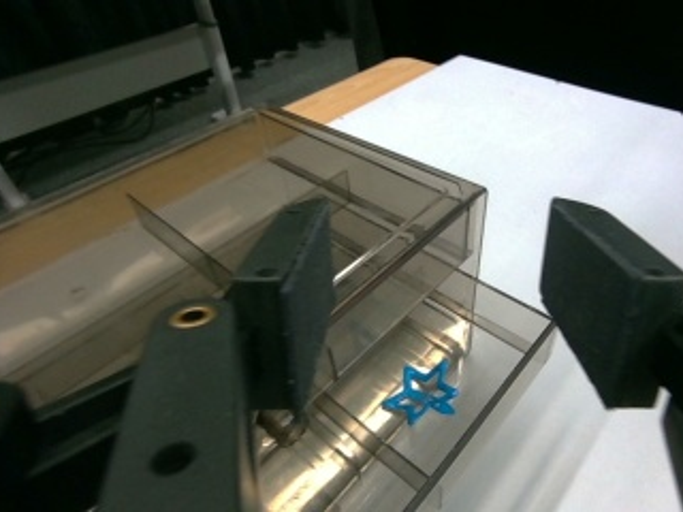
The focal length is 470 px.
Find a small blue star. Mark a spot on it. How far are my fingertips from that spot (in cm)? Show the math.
Where the fingertips would meet: at (449, 264), depth ≈ 11.2 cm
Small blue star: at (419, 400), depth ≈ 17.7 cm
Forward = object depth - fingertip depth = 17.7 - 11.2 = 6.5 cm
Right of the fingertips ≈ -0.5 cm
Down from the fingertips ≈ 5.3 cm
Distance = √(forward² + right² + down²) = √(6.5² + (-0.5)² + 5.3²) = 8.4 cm
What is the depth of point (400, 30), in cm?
133.1
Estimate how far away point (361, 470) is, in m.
0.158
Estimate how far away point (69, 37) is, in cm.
162.3
